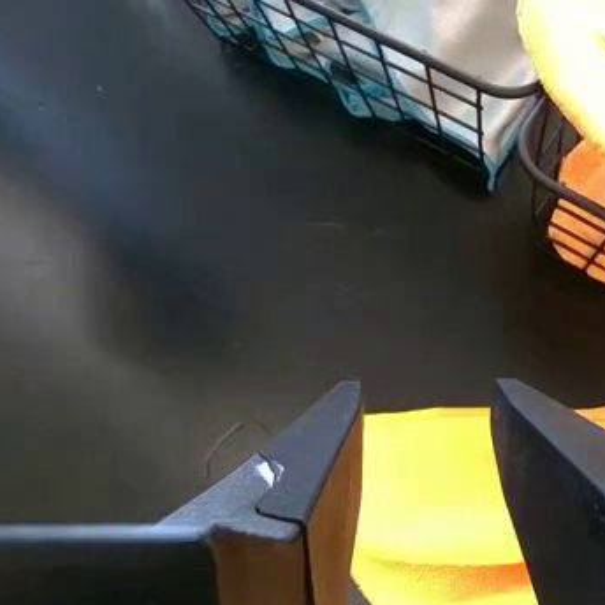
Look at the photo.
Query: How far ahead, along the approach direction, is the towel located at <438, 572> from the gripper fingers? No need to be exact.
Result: The forward distance from the fingertips along the gripper's pointing direction to the towel located at <438, 572> is 13 cm.
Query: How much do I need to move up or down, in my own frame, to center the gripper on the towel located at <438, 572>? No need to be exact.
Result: From the hand camera's perspective, the towel located at <438, 572> is offset from the gripper centerline by 17 cm down.
